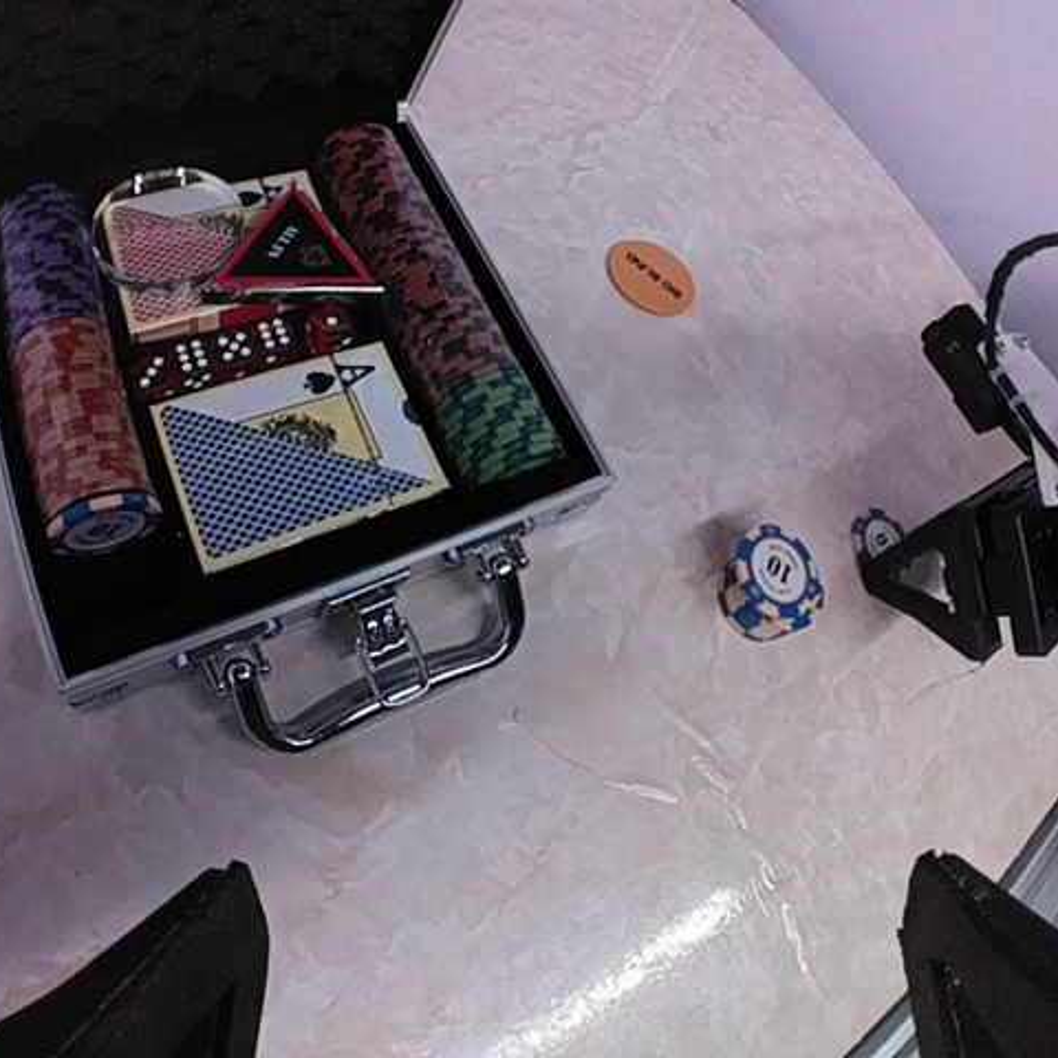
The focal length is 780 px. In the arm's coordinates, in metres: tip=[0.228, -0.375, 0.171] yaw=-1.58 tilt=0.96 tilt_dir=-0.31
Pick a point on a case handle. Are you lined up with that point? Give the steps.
Case handle: pixel (400, 673)
Going straight down, the gripper lands at: (383, 888)
Gap right in the image ≈ 0.000 m
Gap up in the image ≈ 0.070 m
Image right, in the arm's axes = (cos(yaw), sin(yaw)) = (cos(-1.58), sin(-1.58)) = (-0.009, -1.000)
Image up, in the arm's axes = (-sin(yaw), cos(yaw)) = (1.000, -0.009)
Move = gap right × image right + gap up × image up = 0.000 × (-0.009, -1.000) + 0.070 × (1.000, -0.009) = (0.070, -0.001) m
Goal = tip + move = (0.228, -0.375) + (0.070, -0.001) = (0.298, -0.376) m
Length of the move = √(0.070² + (-0.001)²) = 0.070 m
Lined up (within 0.02 m)? 0.070 ≥ 0.02, so no
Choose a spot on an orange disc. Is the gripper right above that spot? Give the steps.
Orange disc: pixel (649, 274)
Going straight down, the gripper lands at: (383, 888)
Gap right in the image ≈ 0.110 m
Gap up in the image ≈ 0.288 m
Image right, in the arm's axes = (cos(yaw), sin(yaw)) = (cos(-1.58), sin(-1.58)) = (-0.009, -1.000)
Image up, in the arm's axes = (-sin(yaw), cos(yaw)) = (1.000, -0.009)
Move = gap right × image right + gap up × image up = 0.110 × (-0.009, -1.000) + 0.288 × (1.000, -0.009) = (0.287, -0.113) m
Goal = tip + move = (0.228, -0.375) + (0.287, -0.113) = (0.515, -0.488) m
Length of the move = √(0.287² + (-0.113)²) = 0.308 m
Lined up (within 0.02 m)? 0.308 ≥ 0.02, so no
